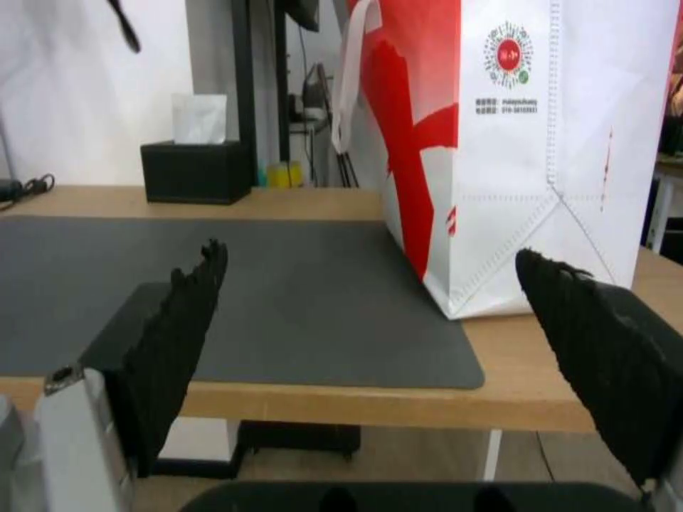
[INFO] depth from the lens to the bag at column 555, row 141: 32.0 centimetres
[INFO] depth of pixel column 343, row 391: 27.8 centimetres
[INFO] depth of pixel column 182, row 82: 85.1 centimetres
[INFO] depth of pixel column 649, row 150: 32.7 centimetres
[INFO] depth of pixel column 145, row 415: 7.5 centimetres
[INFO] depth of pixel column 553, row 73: 31.2 centimetres
